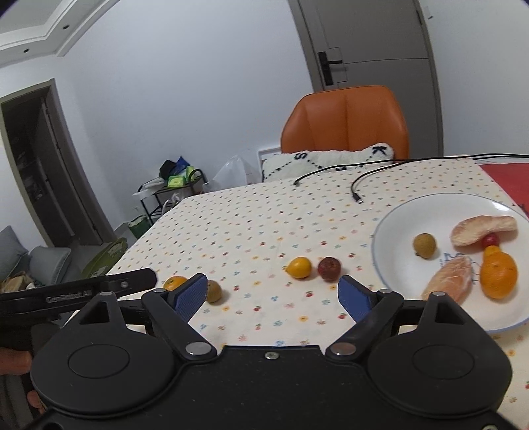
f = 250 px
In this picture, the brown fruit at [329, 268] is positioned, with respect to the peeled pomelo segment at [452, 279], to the left.
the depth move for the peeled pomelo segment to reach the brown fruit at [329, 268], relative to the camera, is farther
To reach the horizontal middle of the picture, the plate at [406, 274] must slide left.
